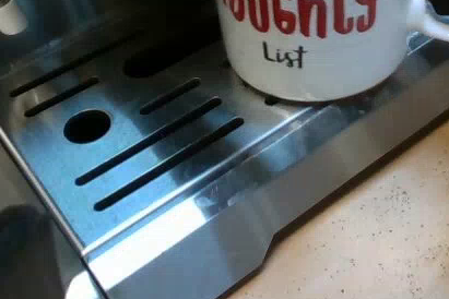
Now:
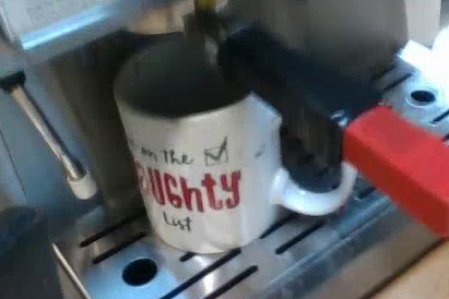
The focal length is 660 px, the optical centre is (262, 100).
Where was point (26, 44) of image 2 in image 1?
out of view
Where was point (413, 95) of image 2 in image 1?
out of view
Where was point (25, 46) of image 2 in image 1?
out of view
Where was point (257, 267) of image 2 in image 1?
[241, 120]
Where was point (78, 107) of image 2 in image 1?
out of view
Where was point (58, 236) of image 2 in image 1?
out of view
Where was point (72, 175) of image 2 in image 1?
out of view
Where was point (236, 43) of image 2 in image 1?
out of view
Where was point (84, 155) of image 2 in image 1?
out of view
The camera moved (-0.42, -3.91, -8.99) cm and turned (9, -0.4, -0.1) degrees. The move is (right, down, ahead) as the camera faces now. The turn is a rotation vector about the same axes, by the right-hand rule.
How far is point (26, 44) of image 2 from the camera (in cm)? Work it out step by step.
Match in image 1: out of view, so can't triangulate
Depth ~ 20.7 cm
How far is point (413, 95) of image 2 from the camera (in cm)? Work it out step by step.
Match in image 1: out of view, so can't triangulate
Depth ~ 46.0 cm
